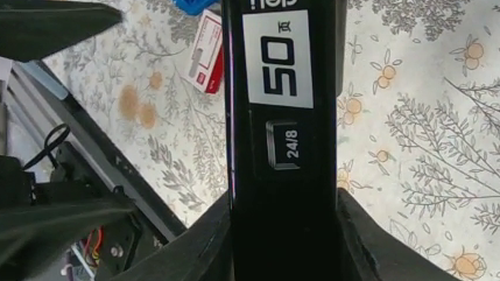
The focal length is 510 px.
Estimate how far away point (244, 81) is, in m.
0.111
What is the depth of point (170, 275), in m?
0.081
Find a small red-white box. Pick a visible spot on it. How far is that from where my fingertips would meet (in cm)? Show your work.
Where the fingertips would meet: at (287, 195), depth ≈ 14.9 cm
Small red-white box: at (204, 71), depth ≈ 45.4 cm
Forward = object depth − fingertip depth = 45.4 − 14.9 = 30.5 cm
Right of the fingertips ≈ -7.6 cm
Down from the fingertips ≈ -7.3 cm
Straight-line distance = √(forward² + right² + down²) = √(30.5² + (-7.6)² + (-7.3)²) = 32.3 cm
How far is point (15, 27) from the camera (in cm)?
21.6
